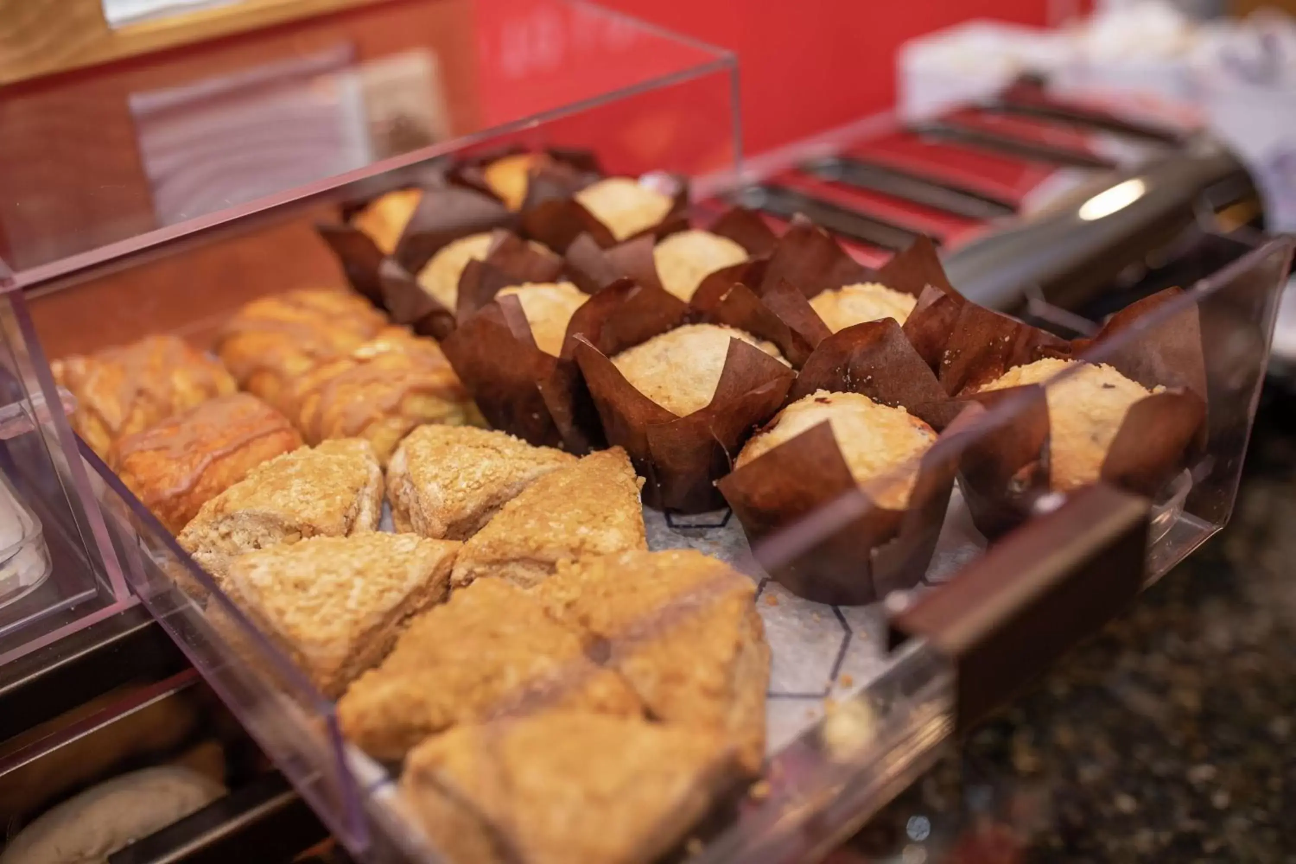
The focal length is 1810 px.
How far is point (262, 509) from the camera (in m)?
0.66
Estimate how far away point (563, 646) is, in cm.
58.0
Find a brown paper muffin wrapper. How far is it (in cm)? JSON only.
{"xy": [824, 490], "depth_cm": 59.8}
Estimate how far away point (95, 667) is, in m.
0.66
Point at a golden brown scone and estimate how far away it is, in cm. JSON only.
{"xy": [474, 671], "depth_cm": 56.8}
